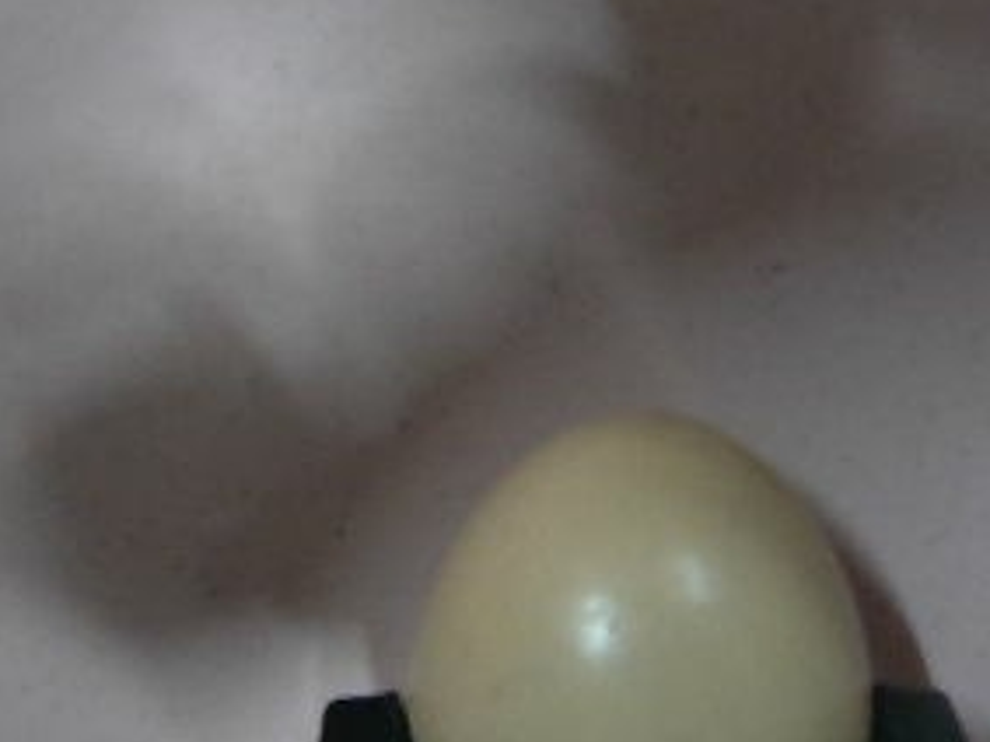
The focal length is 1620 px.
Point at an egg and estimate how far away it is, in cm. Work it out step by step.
Position in the image: (641, 663)
Endpoints: (414, 731), (865, 731)
Apparent size = 865 - 414 = 451 px
Physical size ≈ 4.0 cm
Distance from the camera = focal length × physical size / apparent size = 1620 × 4.0 / 451 = 14.4 cm
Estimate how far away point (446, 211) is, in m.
0.154
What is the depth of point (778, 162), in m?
0.151
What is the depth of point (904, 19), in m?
0.132
